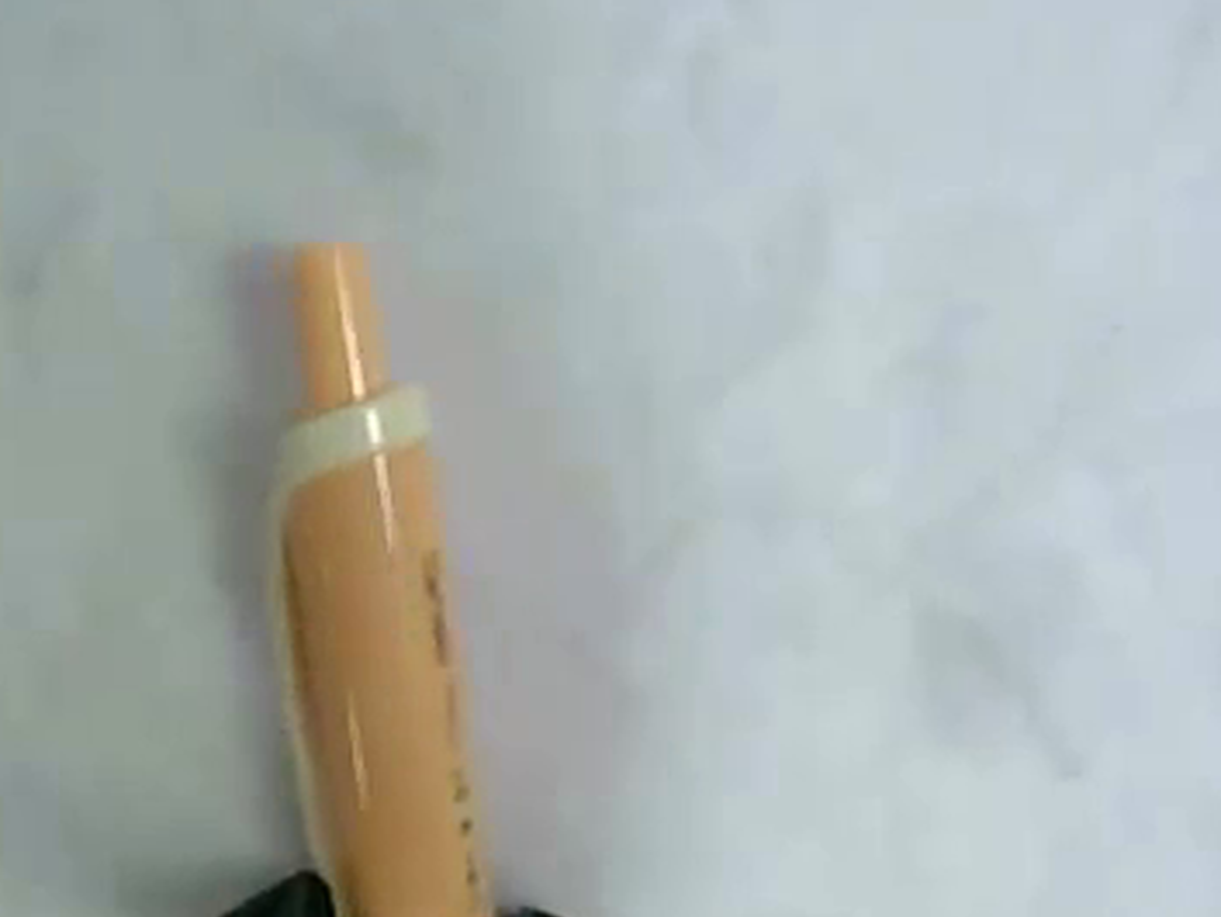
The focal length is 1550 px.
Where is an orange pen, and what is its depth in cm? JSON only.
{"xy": [378, 652], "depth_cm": 11.1}
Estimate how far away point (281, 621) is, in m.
0.11
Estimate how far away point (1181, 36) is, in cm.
10.2
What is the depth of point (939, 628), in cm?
11.5
